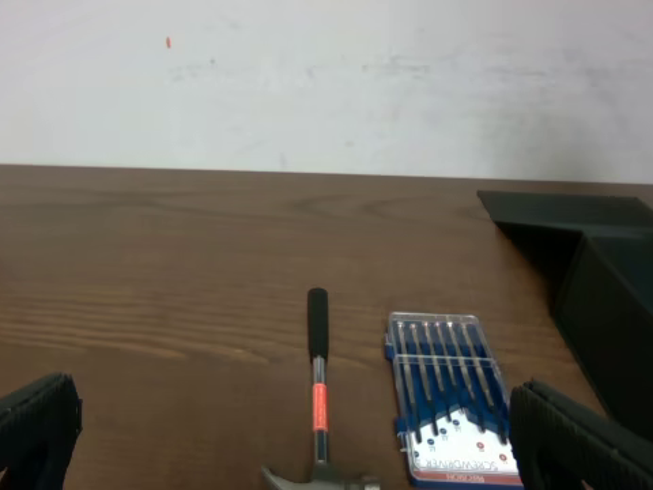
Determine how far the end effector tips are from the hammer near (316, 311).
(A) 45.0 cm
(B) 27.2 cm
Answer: B
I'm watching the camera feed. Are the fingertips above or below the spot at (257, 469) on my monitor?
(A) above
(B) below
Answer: A
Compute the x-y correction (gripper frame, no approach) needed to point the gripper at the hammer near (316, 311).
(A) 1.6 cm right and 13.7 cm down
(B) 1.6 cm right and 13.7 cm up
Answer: A
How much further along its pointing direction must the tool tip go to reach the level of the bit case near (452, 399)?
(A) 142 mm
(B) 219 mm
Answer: A
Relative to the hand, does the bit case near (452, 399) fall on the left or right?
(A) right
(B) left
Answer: A
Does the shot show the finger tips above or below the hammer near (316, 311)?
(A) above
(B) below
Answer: B
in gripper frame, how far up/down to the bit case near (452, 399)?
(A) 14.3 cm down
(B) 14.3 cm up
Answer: A
